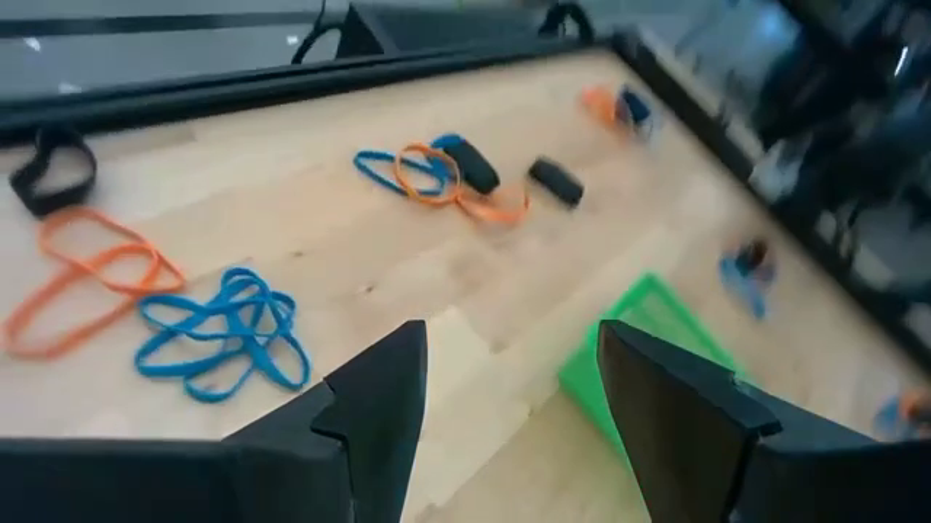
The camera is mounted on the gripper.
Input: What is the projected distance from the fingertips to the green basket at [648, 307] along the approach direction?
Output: 24.9 centimetres
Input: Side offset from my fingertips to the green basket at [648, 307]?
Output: Right: 13.3 centimetres
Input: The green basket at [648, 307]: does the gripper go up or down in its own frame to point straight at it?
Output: Down
